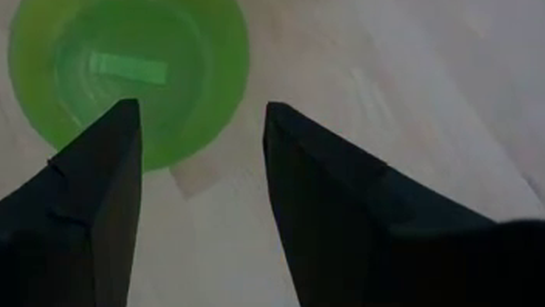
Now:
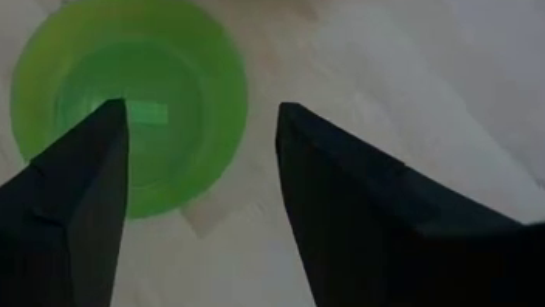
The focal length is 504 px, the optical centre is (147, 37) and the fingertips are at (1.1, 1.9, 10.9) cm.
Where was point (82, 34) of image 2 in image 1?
out of view
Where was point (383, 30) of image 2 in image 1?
[390, 10]
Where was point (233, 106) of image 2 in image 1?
[232, 71]
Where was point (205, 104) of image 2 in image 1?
[205, 67]
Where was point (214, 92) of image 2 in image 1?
[215, 55]
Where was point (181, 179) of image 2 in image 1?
[174, 138]
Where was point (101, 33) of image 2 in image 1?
out of view
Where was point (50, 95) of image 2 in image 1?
[50, 44]
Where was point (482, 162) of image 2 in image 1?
[473, 152]
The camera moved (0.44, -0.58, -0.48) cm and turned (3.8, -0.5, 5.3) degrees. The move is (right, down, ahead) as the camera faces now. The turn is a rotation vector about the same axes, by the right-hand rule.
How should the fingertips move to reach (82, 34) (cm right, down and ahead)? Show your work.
Same point in image 1: out of view, so can't triangulate
Estimated depth ≈ 29.6 cm
Right of the camera = (x − centre x) × depth ÷ focal length = (82 − 147) × 29.6 ÷ 504 = -3.8 cm
Down from the camera = (y − centre y) × depth ÷ focal length = (34 − 37) × 29.6 ÷ 504 = -0.2 cm
From the fingertips = (right, down, depth) − fingertips = (-3.8, -0.2, 29.6) − (1.1, 1.9, 10.9) = (-4.9, -2.1, 18.7) cm
Would the fingertips close on that exact spot? no
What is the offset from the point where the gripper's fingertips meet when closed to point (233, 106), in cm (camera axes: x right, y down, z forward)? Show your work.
Same point in image 1: (232, 71)
Lens distortion: small
Corrected for the turn = (232, 71) rotated by (-3.8, 0.5, -5.3) degrees = (241, 97)
Shift in y = 97 − 106 = -9 px, too small to triangulate
Estimated depth ≈ 28.4 cm
Right of the camera = (x − centre x) × depth ÷ focal length = (233 − 147) × 28.4 ÷ 504 = 4.8 cm
Down from the camera = (y − centre y) × depth ÷ focal length = (106 − 37) × 28.4 ÷ 504 = 3.9 cm
From the fingertips = (right, down, depth) − fingertips = (4.8, 3.9, 28.4) − (1.1, 1.9, 10.9) = (3.7, 2.0, 17.5) cm
Would the fingertips close on that exact spot? no
